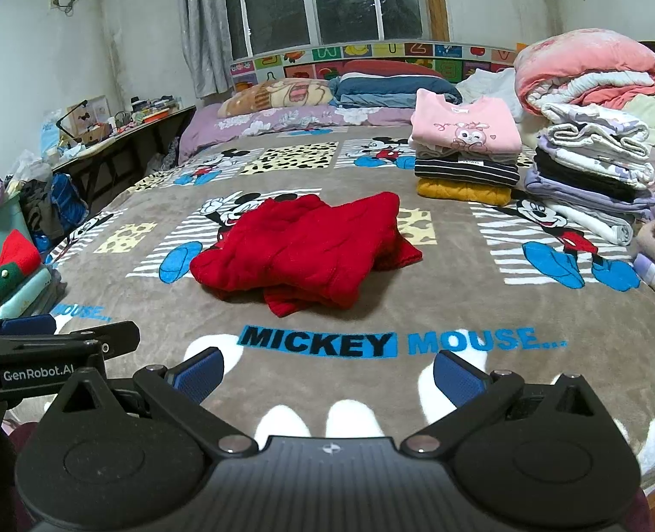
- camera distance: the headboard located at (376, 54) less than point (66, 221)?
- No
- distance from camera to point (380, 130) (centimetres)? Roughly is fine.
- About 119 cm
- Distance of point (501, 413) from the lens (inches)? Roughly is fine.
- About 3 in
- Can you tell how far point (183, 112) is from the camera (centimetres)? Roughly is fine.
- About 174 cm
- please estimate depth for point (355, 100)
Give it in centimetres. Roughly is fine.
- About 128 cm
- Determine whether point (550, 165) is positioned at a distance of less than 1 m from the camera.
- Yes
